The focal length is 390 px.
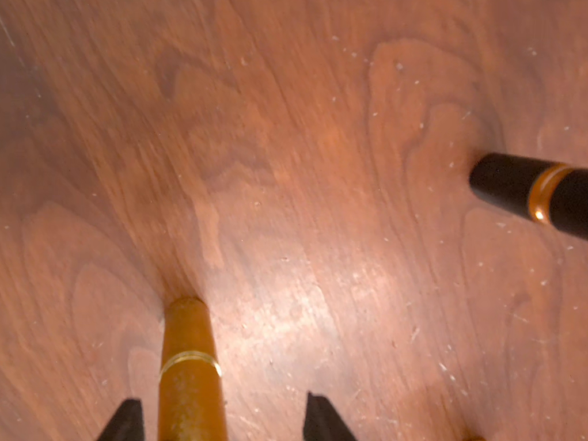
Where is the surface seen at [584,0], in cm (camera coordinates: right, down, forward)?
(10.7, -7.8, 16.1)

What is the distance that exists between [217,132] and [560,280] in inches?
6.61

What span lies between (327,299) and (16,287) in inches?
4.80

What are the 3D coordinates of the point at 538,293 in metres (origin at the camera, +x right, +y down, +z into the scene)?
(0.107, 0.030, 0.199)

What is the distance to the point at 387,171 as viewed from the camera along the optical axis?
0.160 metres

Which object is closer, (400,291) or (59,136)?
(59,136)

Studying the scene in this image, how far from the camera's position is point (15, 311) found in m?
0.134

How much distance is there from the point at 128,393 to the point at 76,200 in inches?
3.14

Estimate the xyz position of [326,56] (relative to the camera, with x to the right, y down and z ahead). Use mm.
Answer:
(11, -55, 139)

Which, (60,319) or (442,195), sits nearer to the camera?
(60,319)

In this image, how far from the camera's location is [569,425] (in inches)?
9.12

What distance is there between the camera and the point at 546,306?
8.00 inches

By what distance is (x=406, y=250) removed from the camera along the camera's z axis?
0.173 m

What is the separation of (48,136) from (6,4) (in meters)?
0.040

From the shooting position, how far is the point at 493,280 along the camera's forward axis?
0.624ft

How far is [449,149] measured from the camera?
0.539 feet

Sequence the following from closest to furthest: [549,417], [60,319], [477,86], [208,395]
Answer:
[208,395]
[60,319]
[477,86]
[549,417]

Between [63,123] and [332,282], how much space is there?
118 millimetres

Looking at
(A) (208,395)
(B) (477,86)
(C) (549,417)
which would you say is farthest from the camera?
(C) (549,417)

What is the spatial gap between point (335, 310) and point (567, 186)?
89 millimetres

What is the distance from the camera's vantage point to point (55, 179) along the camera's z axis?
12.4 centimetres

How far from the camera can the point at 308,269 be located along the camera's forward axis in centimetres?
16.3

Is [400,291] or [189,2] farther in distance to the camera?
[400,291]
